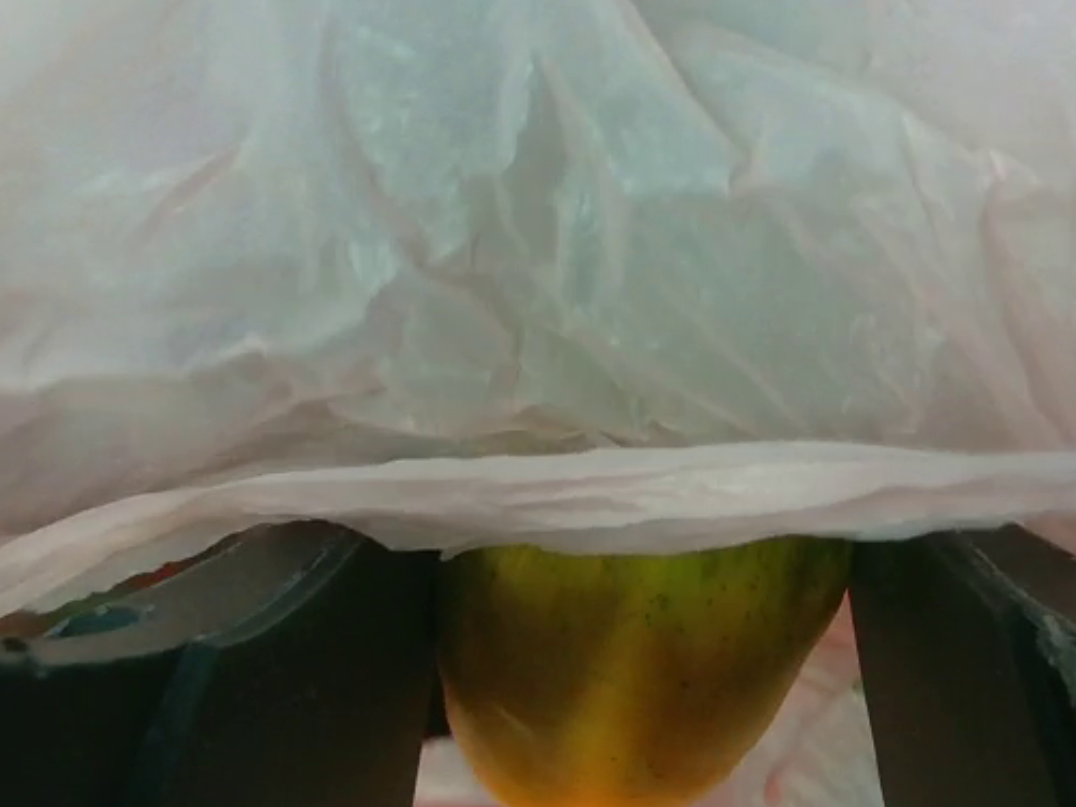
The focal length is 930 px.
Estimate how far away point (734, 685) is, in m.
0.113
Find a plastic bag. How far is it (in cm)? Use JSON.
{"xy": [607, 183], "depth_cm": 15.6}
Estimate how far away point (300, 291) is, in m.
0.145
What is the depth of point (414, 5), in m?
0.165
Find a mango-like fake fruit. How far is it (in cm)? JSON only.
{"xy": [620, 657], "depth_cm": 10.8}
